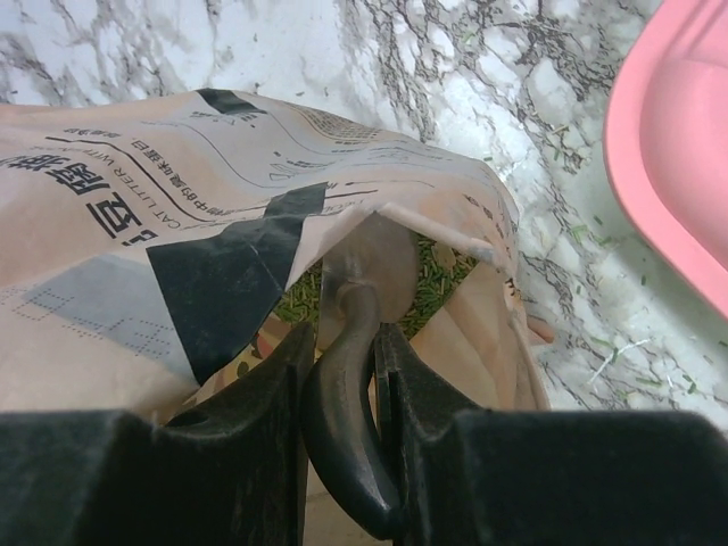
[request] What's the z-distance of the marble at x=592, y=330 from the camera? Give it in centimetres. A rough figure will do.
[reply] About 26 centimetres from the camera.
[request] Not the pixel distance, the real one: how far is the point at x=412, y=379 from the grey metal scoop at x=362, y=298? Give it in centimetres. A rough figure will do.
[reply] Best guess: 6 centimetres.
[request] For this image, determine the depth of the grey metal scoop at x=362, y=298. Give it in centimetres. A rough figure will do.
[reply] About 15 centimetres from the camera.
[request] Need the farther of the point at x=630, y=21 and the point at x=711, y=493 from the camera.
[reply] The point at x=630, y=21 is the farther one.
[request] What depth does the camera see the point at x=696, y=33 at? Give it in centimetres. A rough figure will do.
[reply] Around 16 centimetres.
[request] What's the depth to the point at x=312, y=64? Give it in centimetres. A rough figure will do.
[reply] Somewhere near 31 centimetres.
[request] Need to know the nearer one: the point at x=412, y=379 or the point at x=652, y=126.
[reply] It's the point at x=412, y=379.
